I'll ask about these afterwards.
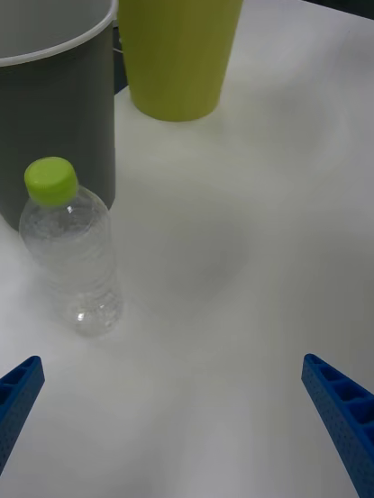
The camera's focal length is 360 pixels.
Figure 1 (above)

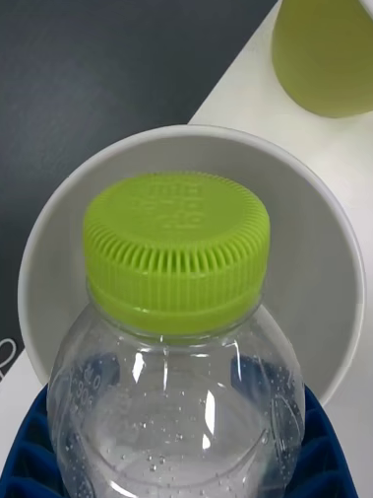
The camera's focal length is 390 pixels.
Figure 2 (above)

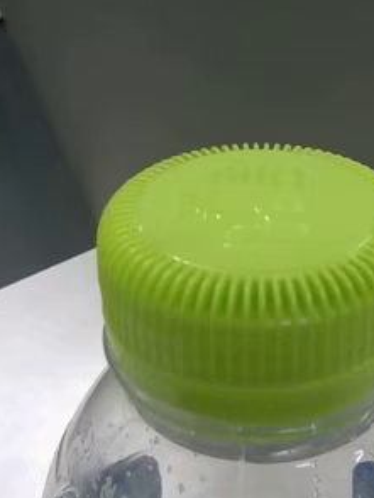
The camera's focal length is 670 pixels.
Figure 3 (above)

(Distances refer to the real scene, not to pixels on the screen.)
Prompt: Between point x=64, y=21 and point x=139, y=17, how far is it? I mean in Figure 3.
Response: It's about 2.5 cm.

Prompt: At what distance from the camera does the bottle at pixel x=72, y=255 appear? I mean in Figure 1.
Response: Close to 25.1 cm.

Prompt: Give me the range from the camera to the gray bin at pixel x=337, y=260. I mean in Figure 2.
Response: That's 24.9 cm.

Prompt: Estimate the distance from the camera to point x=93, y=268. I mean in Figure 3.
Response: The depth is 38.2 cm.

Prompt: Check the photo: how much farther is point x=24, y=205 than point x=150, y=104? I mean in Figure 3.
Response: Roughly 145.3 cm farther from the camera.

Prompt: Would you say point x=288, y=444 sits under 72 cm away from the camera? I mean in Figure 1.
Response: yes

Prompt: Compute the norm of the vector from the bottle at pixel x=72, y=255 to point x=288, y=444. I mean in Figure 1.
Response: Best guess: 26.0 cm.

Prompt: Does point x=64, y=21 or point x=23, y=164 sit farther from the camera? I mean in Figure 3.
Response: Point x=23, y=164 is deeper.

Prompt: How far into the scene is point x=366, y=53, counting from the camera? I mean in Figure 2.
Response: 25.6 cm, roughly.

